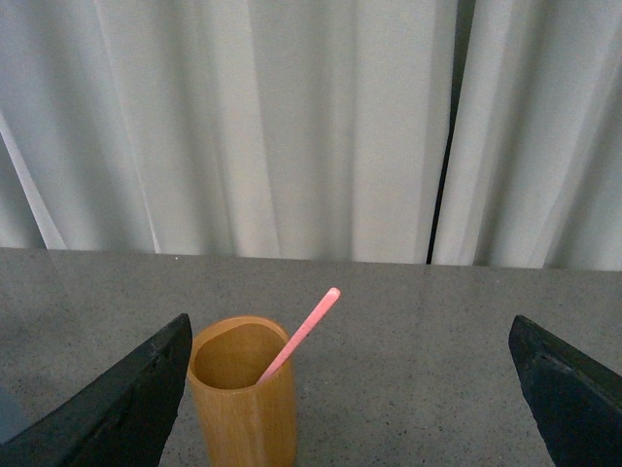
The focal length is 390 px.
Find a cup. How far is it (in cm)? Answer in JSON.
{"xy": [247, 418], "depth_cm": 27.4}
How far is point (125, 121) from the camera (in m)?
0.54
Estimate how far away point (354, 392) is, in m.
0.42
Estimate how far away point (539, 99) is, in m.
0.51
